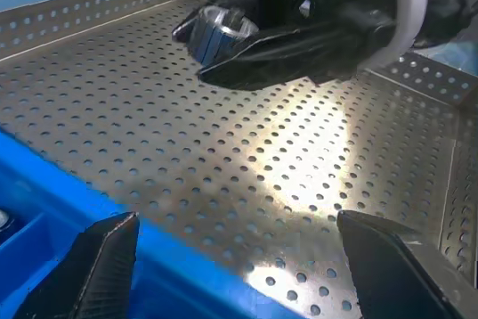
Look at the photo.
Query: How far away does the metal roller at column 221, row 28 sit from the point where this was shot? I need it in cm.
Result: 16.6 cm
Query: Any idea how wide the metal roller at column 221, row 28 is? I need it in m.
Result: 0.036 m
